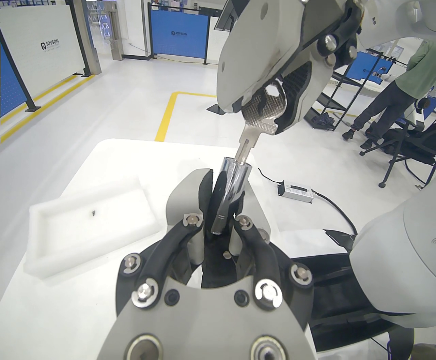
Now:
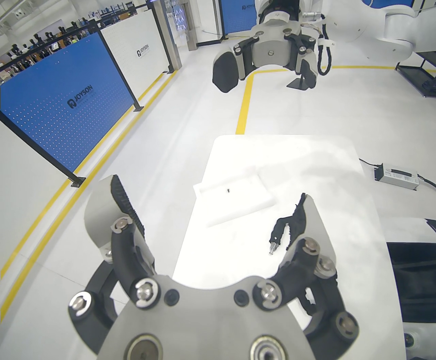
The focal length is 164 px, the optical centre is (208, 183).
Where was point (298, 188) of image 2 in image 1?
hidden
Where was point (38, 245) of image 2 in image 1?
out of view
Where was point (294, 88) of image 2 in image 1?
[213, 112]
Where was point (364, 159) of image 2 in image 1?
[269, 177]
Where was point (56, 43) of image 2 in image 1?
out of view
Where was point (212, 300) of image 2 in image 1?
on the gripper
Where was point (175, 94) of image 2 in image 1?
[86, 98]
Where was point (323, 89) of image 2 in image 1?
[236, 116]
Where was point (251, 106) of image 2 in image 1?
[172, 123]
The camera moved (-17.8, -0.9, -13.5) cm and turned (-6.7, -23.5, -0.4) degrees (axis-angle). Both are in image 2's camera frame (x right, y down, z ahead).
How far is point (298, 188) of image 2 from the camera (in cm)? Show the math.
In image 1: hidden, so can't triangulate
Estimated depth ≈ 57.8 cm
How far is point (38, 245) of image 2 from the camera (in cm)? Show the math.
In image 1: out of view, so can't triangulate
Estimated depth ≈ 140.3 cm
